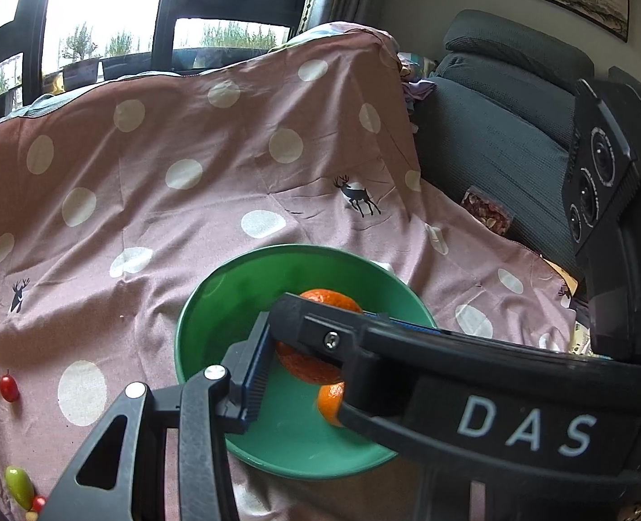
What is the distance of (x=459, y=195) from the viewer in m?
0.558

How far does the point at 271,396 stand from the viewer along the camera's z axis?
21.8cm

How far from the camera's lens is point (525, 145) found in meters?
0.500

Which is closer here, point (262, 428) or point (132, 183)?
point (262, 428)

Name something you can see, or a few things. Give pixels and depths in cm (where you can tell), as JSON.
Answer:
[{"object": "pink dotted cloth", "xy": [145, 190], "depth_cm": 36.9}, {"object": "green bowl", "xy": [218, 298], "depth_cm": 22.8}, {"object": "dark sofa", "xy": [498, 135], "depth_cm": 53.7}, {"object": "red cherry tomato", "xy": [9, 387]}, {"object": "green oval fruit", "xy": [19, 486]}]

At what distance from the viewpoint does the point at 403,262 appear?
1.320 feet

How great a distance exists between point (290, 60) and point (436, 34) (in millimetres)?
764

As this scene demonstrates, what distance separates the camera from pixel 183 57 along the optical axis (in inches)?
32.37

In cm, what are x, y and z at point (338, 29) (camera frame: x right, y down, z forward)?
(4.2, -58.5, 52.1)

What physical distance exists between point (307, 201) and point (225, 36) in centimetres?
107.7

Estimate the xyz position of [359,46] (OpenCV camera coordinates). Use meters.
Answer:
(0.083, -0.472, 0.476)

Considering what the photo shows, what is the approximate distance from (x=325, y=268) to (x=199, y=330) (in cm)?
13.3

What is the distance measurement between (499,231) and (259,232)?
472mm

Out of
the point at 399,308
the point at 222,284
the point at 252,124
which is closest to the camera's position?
the point at 222,284

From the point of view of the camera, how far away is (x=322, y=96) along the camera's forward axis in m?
0.483

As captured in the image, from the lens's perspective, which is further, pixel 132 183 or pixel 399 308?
pixel 132 183

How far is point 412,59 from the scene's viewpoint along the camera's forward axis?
771 millimetres

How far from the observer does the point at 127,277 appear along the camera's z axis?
0.244 metres
